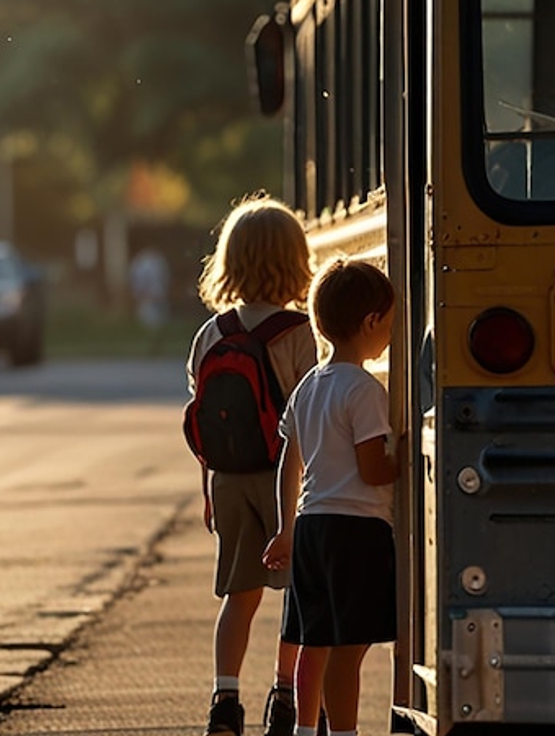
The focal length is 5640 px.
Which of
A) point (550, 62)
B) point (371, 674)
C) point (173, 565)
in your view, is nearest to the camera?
point (550, 62)

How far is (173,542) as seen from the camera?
28089 millimetres

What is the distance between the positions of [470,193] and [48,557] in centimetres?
1492

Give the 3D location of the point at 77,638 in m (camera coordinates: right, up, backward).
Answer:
(-0.75, -1.01, -21.03)

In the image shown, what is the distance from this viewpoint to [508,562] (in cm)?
1161

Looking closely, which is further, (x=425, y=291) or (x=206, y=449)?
(x=206, y=449)

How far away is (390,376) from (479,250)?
1918 millimetres

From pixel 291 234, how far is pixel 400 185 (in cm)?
213

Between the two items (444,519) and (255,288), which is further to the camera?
(255,288)

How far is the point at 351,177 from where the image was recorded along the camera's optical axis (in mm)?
17088

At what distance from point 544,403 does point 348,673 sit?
2.55 m

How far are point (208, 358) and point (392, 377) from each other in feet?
5.50

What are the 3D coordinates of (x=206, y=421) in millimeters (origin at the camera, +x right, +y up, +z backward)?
(-192, -146, -15268)

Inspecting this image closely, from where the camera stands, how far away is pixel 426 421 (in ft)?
39.6

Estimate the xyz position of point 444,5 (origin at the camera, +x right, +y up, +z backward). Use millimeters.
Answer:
(356, 772, -12008)

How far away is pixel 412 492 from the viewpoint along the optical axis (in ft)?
42.6

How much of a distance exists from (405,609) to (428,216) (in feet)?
4.41

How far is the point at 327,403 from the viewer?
13.7m

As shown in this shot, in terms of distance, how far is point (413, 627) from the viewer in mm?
12521

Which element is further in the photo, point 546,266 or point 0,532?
point 0,532

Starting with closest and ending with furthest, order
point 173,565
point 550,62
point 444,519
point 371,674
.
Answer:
1. point 444,519
2. point 550,62
3. point 371,674
4. point 173,565

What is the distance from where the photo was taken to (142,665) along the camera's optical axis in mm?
19700

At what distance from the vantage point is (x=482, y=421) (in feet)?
38.2
